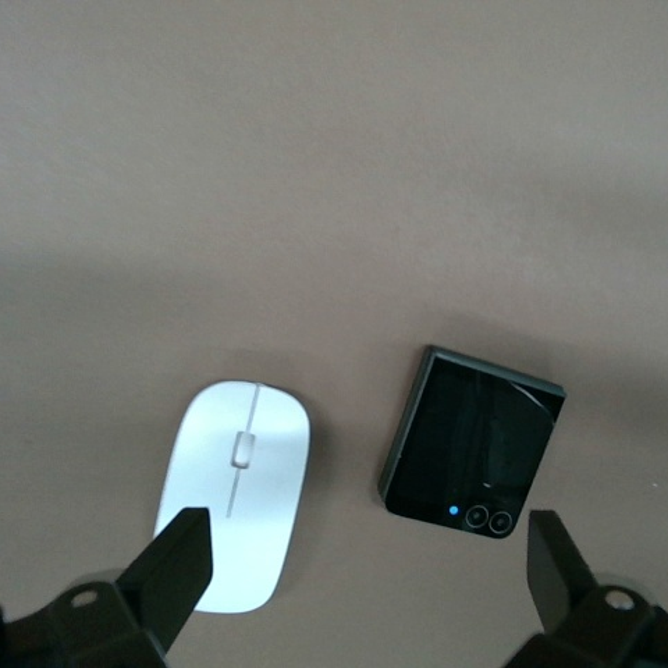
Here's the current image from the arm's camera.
1. Robot gripper question: is the phone @ (472, 454) more than 4 cm from the fingertips in a straight line?
yes
2. which way from the jaws is the mouse @ (235, 496) in the image, right or left?
left
